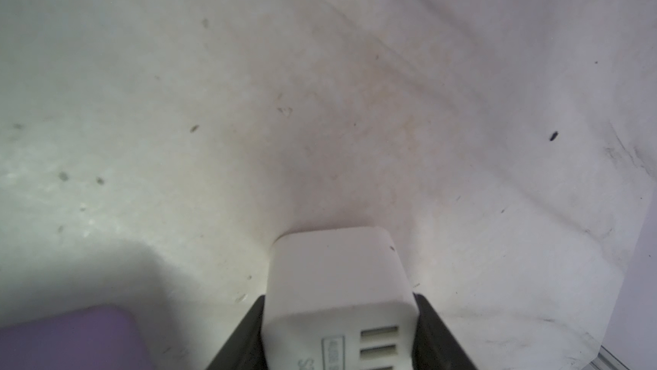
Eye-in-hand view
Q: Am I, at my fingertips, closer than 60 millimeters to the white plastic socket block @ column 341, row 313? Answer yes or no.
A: yes
